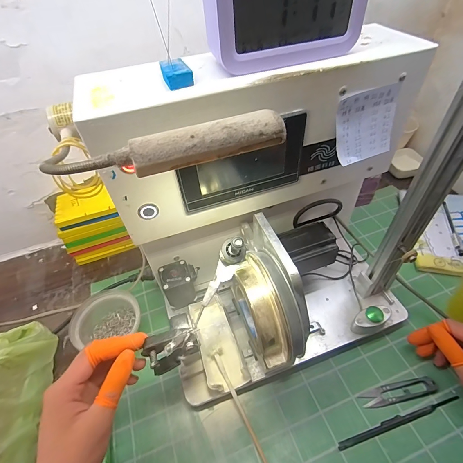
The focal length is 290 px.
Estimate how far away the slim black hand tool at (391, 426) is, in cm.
35.4
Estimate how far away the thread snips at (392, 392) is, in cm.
37.7
